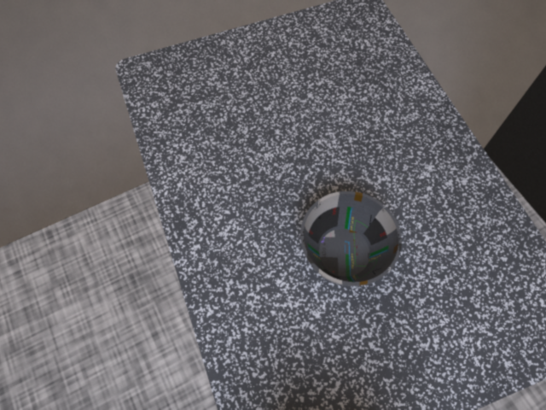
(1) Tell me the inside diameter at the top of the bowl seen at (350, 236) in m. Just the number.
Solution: 0.08
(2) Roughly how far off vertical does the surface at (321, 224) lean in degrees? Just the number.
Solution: 27
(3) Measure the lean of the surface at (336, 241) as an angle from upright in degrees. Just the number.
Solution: 90
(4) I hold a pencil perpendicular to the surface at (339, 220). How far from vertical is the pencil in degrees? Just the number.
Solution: 61
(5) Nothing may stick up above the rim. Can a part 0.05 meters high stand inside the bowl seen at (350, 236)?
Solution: no
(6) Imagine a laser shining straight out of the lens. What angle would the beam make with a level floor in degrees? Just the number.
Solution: 64
